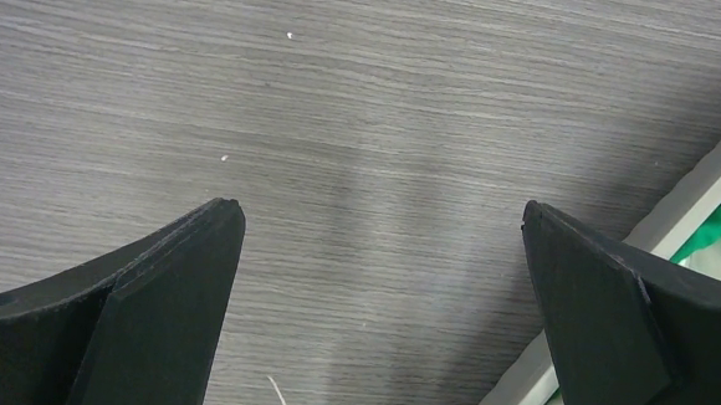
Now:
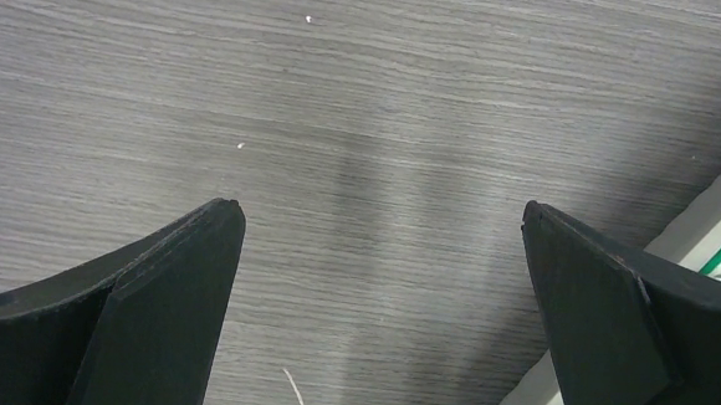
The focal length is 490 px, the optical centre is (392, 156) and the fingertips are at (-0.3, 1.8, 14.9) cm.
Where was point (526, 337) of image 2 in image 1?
[504, 339]
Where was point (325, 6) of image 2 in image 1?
[305, 23]
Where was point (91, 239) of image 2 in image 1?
[75, 252]
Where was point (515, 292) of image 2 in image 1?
[492, 295]
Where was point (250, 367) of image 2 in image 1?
[235, 375]
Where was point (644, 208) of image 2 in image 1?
[612, 212]
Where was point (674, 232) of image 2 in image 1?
[639, 234]
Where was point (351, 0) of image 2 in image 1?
[330, 17]
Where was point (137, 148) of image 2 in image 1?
[121, 161]
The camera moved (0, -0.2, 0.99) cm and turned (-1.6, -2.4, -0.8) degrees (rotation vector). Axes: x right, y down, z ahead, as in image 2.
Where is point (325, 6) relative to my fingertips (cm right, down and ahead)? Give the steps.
Match in image 1: (305, 23)
Lens distortion: small
Without the rotation = (305, 23) rotated by (1.6, 2.4, 0.8) degrees = (327, 8)
Shift in x = 327 - 325 = 2 px, too small to triangulate
Depth by eye ≈ 24.9 cm
Right of the camera = (x - centre x) × depth / focal length = (325 - 392) × 24.9 / 490 = -3.4 cm
Down from the camera = (y - centre y) × depth / focal length = (6 - 156) × 24.9 / 490 = -7.6 cm
From the fingertips = (right, down, depth) - fingertips = (-3.4, -7.6, 24.9) - (-0.3, 1.8, 14.9) = (-3.1, -9.4, 10.0) cm
Between the fingers? no
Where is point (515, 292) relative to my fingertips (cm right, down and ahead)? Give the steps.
Match in image 1: (492, 295)
Lens distortion: small
Without the rotation = (492, 295) rotated by (1.6, 2.4, 0.8) degrees = (511, 283)
Shift in y = 283 - 292 = -9 px, too small to triangulate
Depth by eye ≈ 25.2 cm
Right of the camera = (x - centre x) × depth / focal length = (515 - 392) × 25.2 / 490 = 6.3 cm
Down from the camera = (y - centre y) × depth / focal length = (292 - 156) × 25.2 / 490 = 7.0 cm
From the fingertips = (right, down, depth) - fingertips = (6.3, 7.0, 25.2) - (-0.3, 1.8, 14.9) = (6.6, 5.2, 10.3) cm
Between the fingers? no
